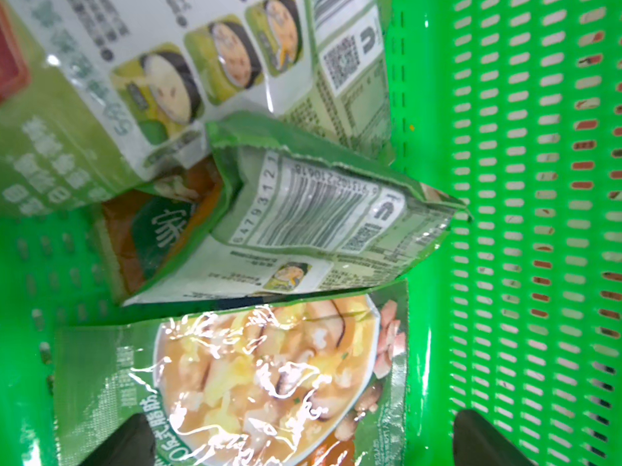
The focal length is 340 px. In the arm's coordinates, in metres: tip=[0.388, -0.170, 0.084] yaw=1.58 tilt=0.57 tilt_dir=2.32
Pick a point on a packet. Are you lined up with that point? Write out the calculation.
Packet: at (268, 392)
Going straight down, the gripper lands at: (253, 358)
Offset right in the picture ≈ 0.007 m
Offset up in the picture ≈ -0.015 m
Picture right, in the arm's axes = (cos(yaw), sin(yaw)) = (cos(1.58), sin(1.58)) = (-0.009, 1.000)
Picture up, in the arm's axes = (-sin(yaw), cos(yaw)) = (-1.000, -0.009)
Move = offset right × picture right + offset up × picture up = 0.007 × (-0.009, 1.000) + (-0.015) × (-1.000, -0.009) = (0.015, 0.007) m
New position = tip + move = (0.388, -0.170) + (0.015, 0.007) = (0.403, -0.163) m
Length of the move = √(0.015² + 0.007²) = 0.017 m
Lined up (within 0.02 m)? 0.017 < 0.02, so yes
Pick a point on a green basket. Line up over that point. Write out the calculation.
Green basket: at (562, 54)
Going straight down, the gripper lands at: (253, 358)
Offset right in the picture ≈ 0.113 m
Offset up in the picture ≈ 0.114 m
Picture right, in the arm's axes = (cos(yaw), sin(yaw)) = (cos(1.58), sin(1.58)) = (-0.009, 1.000)
Picture up, in the arm's axes = (-sin(yaw), cos(yaw)) = (-1.000, -0.009)
Move = offset right × picture right + offset up × picture up = 0.113 × (-0.009, 1.000) + 0.114 × (-1.000, -0.009) = (-0.115, 0.112) m
New position = tip + move = (0.388, -0.170) + (-0.115, 0.112) = (0.273, -0.058) m
Length of the move = √((-0.115)² + 0.112²) = 0.161 m
Lined up already (within 0.02 m)? 0.161 ≥ 0.02, so no
